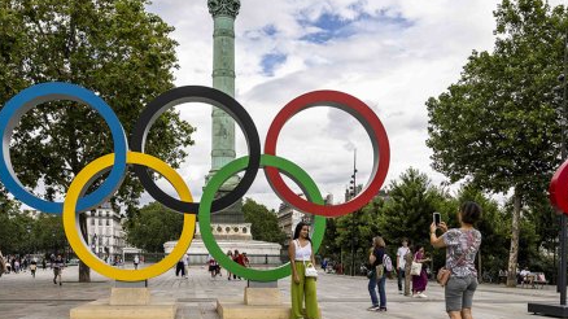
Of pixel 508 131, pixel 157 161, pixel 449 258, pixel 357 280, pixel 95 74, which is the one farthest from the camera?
pixel 357 280

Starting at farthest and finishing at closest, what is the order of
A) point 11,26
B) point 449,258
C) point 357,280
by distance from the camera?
point 357,280 → point 11,26 → point 449,258

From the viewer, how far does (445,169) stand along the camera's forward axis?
3913 centimetres

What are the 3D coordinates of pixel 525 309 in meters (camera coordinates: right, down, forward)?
(6.41, 3.97, 18.48)

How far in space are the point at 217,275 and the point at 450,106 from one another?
687 inches

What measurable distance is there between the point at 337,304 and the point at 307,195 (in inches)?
217

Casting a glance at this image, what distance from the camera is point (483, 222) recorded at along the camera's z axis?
48.2 metres

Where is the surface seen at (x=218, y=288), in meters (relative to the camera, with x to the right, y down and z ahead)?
(-2.63, 5.18, 28.42)

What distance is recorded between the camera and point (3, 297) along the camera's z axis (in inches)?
858

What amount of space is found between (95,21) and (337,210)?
19087mm

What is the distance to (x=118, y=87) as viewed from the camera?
2882 centimetres

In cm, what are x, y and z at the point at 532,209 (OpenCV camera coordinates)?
(1848, 372, 5176)

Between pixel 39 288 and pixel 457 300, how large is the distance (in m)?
23.8

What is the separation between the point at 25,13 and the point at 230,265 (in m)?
9.67

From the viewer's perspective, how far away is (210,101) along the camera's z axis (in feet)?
48.7

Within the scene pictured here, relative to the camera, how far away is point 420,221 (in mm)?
44502

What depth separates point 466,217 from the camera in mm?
8903

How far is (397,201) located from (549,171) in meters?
11.8

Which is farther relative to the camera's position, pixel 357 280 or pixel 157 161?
pixel 357 280

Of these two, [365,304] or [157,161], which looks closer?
[157,161]

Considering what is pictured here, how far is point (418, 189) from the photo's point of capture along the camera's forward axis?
45.1 meters

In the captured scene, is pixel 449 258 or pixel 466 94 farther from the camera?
pixel 466 94

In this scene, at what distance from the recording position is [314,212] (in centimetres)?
1450
